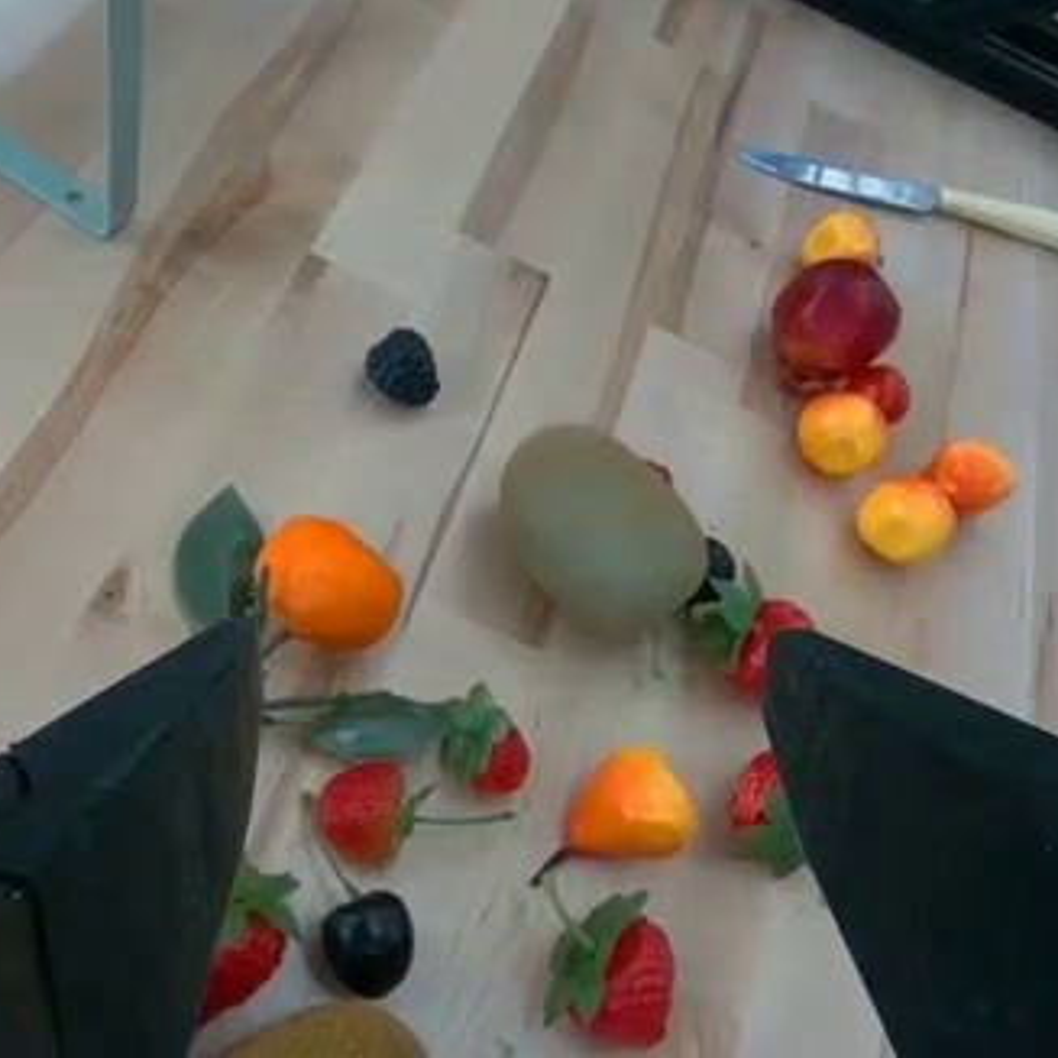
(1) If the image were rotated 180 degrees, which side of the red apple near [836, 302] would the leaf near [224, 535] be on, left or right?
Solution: right
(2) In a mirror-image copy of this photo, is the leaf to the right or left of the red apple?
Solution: right
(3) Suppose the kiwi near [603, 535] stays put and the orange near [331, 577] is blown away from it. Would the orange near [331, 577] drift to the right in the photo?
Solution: no
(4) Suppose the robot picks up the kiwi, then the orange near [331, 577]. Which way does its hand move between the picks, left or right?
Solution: left
